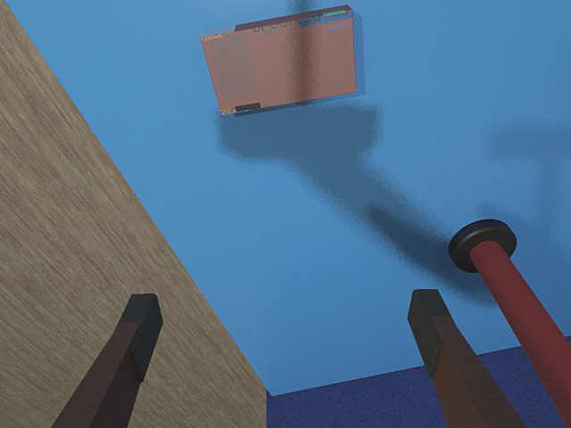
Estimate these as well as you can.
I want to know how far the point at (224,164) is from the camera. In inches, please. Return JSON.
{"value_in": 19}
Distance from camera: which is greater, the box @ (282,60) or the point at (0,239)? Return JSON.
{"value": "point at (0,239)"}
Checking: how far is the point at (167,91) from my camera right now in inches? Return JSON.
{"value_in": 17}
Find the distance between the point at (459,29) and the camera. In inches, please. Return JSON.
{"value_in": 16}
